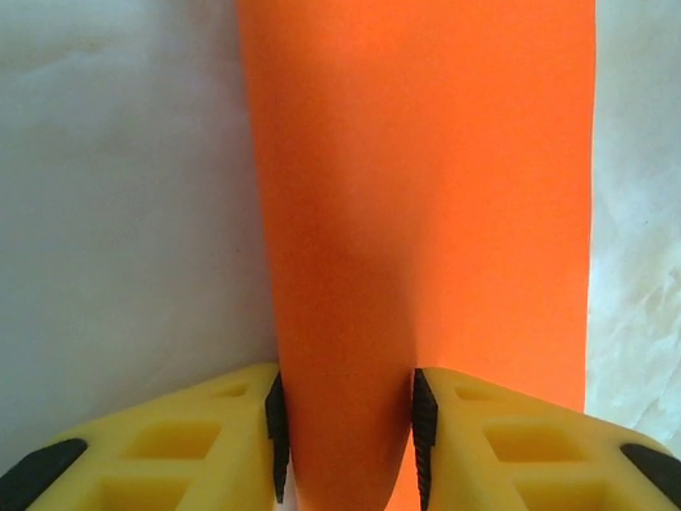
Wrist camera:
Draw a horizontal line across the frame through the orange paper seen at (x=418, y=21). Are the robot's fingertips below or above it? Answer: below
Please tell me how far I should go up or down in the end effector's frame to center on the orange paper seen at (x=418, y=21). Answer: up: 6.2cm
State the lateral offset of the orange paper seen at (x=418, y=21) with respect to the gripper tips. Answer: right: 1.1cm
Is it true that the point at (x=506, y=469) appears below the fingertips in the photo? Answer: yes
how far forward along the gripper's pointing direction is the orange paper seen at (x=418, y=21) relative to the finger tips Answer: 2.2cm
